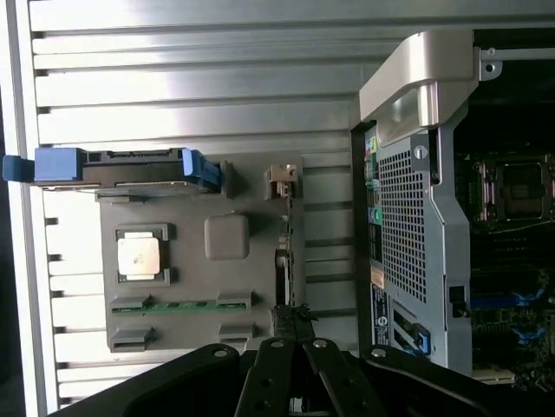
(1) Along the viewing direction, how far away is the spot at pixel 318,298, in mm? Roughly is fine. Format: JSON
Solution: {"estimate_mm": 380}
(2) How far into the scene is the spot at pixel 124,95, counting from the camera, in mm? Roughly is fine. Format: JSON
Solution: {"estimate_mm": 369}
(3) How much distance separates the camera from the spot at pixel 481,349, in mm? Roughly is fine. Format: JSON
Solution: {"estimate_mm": 368}
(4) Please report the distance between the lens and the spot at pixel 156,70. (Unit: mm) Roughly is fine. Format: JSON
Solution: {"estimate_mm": 369}
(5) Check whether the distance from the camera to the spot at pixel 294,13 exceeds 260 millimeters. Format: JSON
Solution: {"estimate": true}
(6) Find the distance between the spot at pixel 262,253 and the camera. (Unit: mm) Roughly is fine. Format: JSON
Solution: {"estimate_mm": 371}
